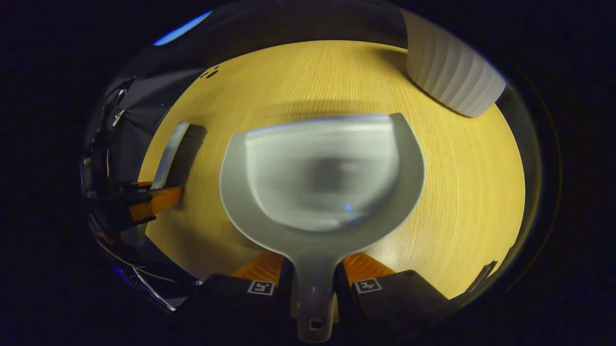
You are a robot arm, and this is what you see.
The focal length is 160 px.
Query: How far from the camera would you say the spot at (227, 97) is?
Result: approx. 258 millimeters
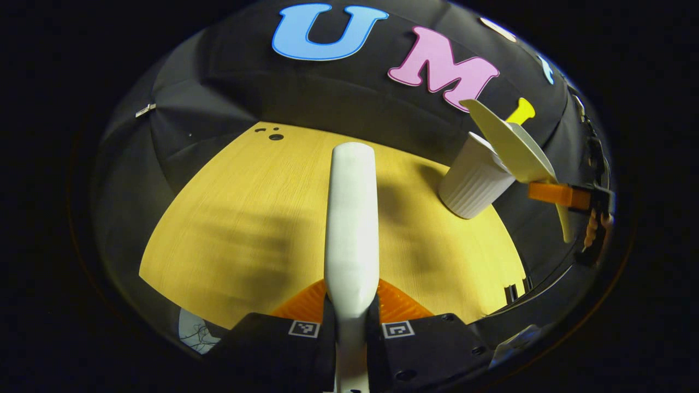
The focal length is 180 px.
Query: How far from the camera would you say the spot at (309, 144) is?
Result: approx. 548 millimeters
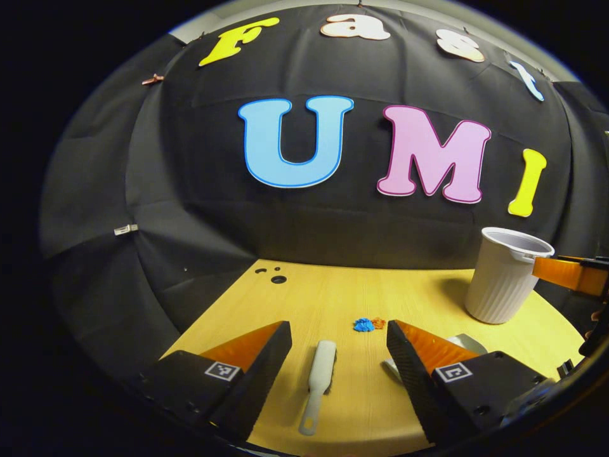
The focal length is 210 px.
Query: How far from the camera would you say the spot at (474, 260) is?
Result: approx. 561 millimeters
